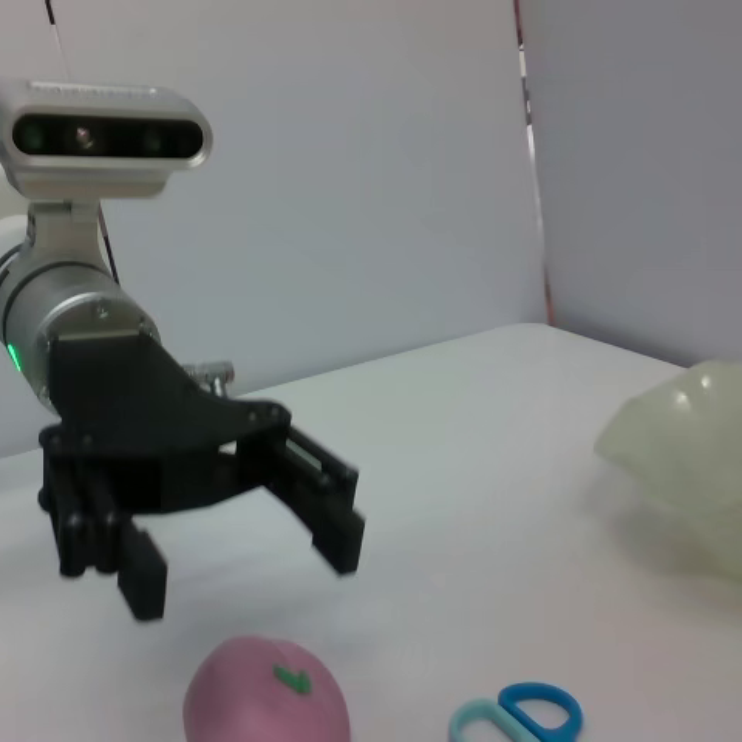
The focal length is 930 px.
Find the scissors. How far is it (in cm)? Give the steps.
Location: (503, 714)
Edges: (456, 711), (582, 711)
Size in pixels = 582 - 456 = 126 px
Actual size: about 4.7 cm
Depth = focal length * actual size / size in pixels = 930 * 4.7 / 126 = 34.7 cm
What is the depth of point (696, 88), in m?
0.637
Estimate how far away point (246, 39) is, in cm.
79.0
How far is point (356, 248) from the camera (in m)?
0.859
